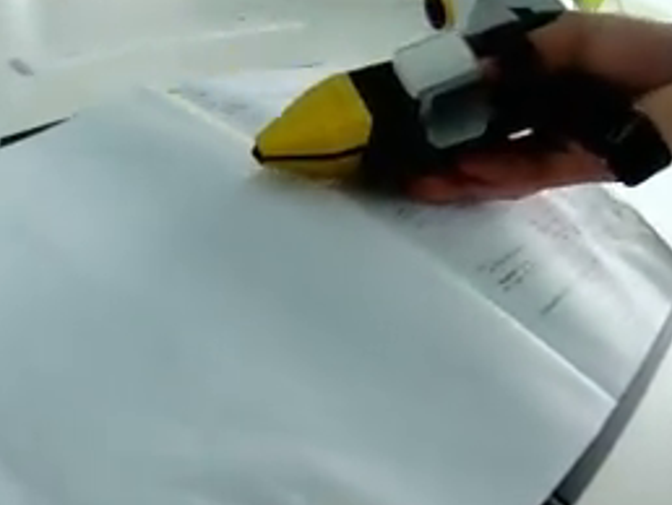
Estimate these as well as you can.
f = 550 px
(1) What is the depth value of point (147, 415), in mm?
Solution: Roughly 145 mm.
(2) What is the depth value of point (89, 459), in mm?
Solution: Roughly 130 mm.
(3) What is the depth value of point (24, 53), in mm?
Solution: Roughly 410 mm.
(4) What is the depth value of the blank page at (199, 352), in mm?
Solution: Roughly 167 mm.
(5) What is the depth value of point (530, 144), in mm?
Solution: Roughly 237 mm.
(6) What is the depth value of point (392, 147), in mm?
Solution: Roughly 234 mm.
